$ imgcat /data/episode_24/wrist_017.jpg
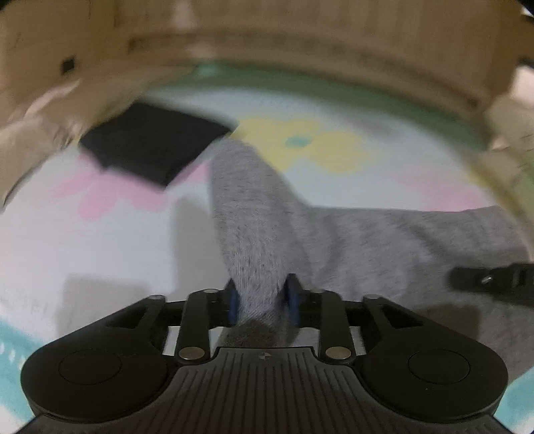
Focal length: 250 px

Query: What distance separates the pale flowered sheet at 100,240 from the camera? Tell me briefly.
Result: 21.9cm.
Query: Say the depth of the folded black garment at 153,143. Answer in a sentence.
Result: Its depth is about 33.5cm.
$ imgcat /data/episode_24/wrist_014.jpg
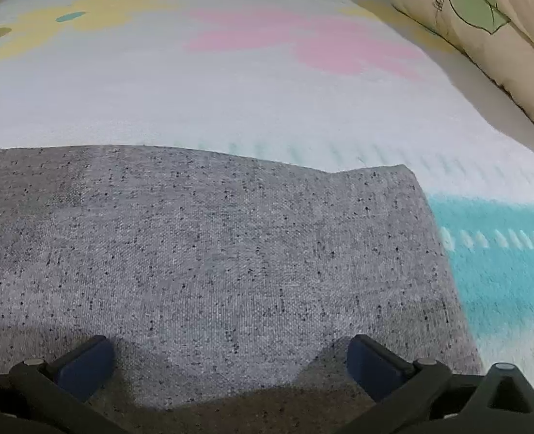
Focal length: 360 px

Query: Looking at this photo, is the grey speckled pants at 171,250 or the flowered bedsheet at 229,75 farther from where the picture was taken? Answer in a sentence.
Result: The flowered bedsheet is the farther one.
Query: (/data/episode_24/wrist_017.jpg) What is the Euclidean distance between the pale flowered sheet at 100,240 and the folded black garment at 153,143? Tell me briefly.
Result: About 18.0cm, straight-line.
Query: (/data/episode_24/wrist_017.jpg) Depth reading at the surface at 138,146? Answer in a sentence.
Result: The surface at 138,146 sits about 32.7cm away.
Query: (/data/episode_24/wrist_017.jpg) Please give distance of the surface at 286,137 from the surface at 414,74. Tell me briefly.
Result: Estimated: 72.1cm.
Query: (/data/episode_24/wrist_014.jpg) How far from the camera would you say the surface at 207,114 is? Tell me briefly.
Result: Maybe 26.6cm.
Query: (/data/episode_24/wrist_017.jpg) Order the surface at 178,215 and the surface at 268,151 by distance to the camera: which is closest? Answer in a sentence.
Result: The surface at 178,215 is nearer.
